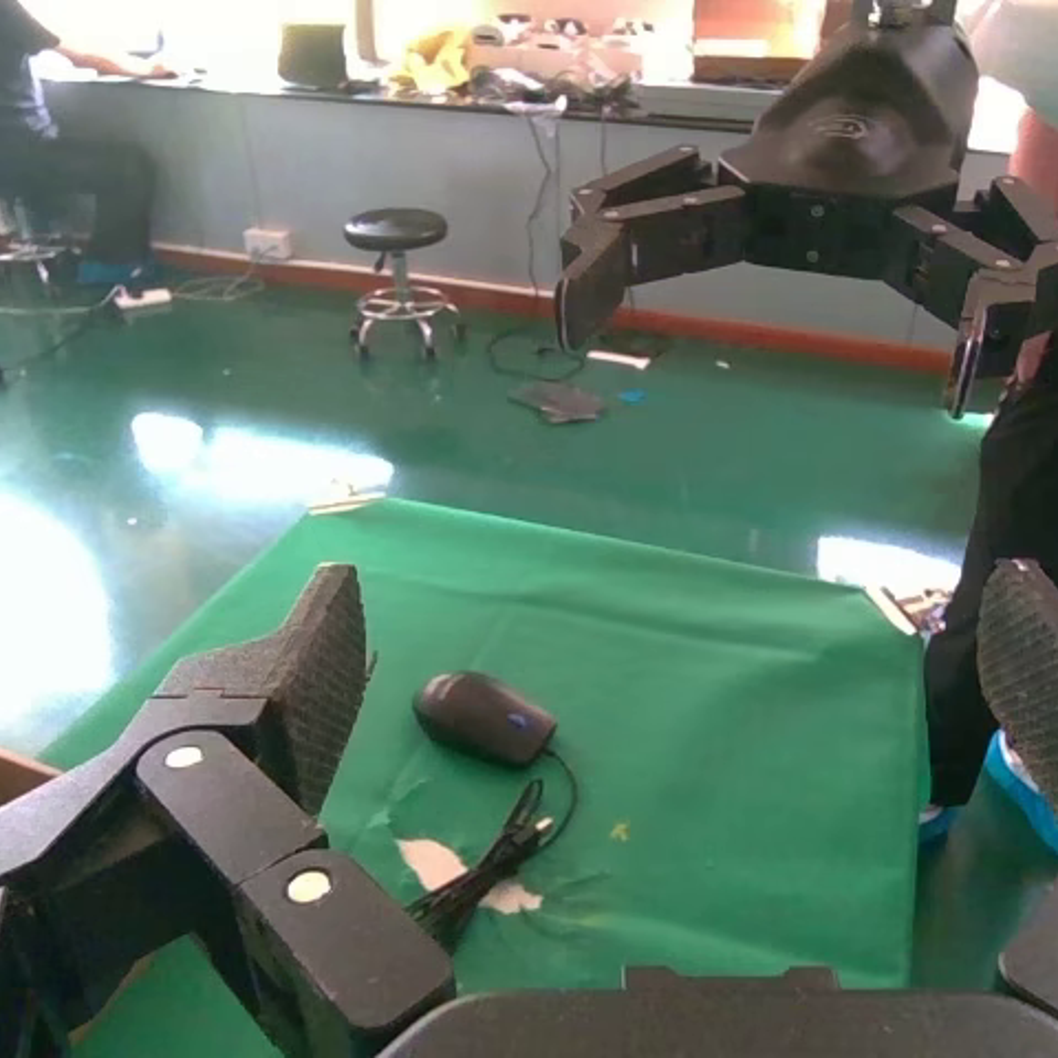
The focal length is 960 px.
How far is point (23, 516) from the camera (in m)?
2.42
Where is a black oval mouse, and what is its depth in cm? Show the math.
Position in the image: (486, 717)
Edges: (419, 692), (550, 744)
Size in the image = √((550 - 419)² + (744 - 692)²) = 141 px
Actual size ≈ 10.0 cm
Depth = focal length × actual size / size in the image = 960 × 10.0 / 141 = 68.1 cm
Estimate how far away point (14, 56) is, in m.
3.55
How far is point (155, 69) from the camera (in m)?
3.58
